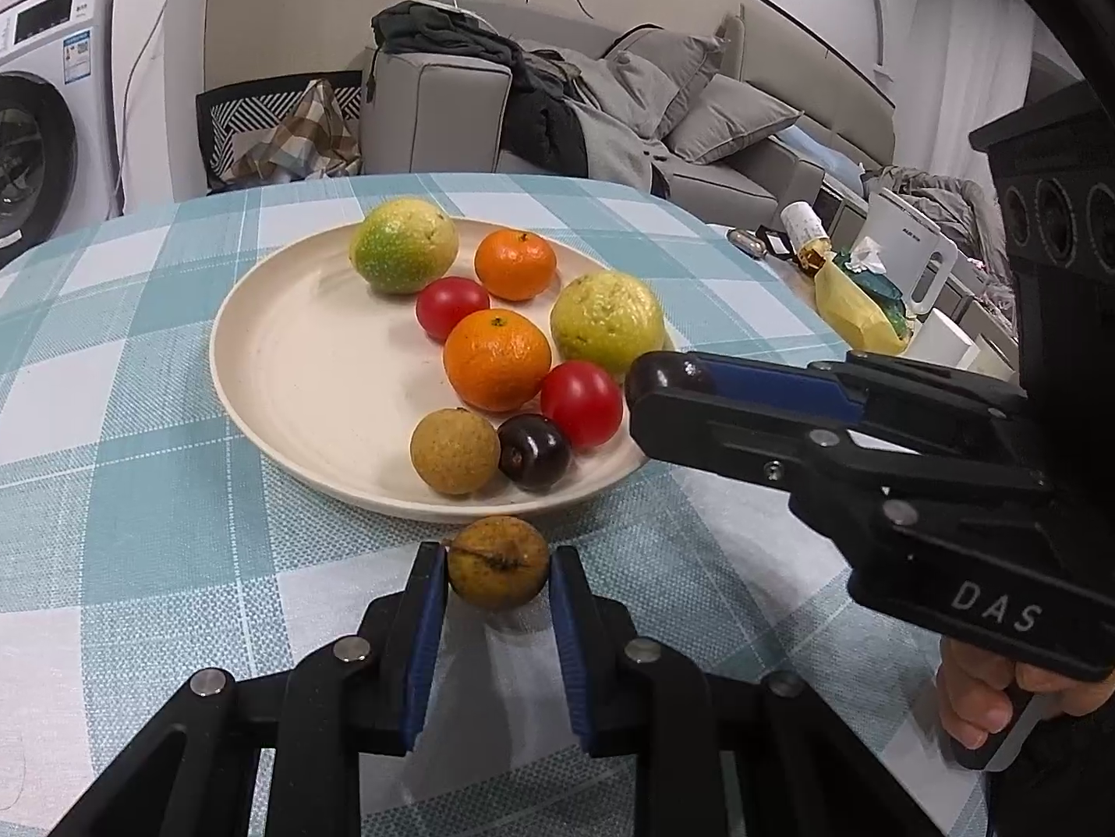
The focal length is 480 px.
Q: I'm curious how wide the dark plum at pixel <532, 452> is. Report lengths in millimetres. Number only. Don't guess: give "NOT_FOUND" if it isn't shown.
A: 26
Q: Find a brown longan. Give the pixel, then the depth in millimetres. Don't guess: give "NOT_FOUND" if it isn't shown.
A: <454, 452>, 140 millimeters
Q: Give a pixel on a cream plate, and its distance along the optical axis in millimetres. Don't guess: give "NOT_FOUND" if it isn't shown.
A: <301, 382>, 181 millimeters
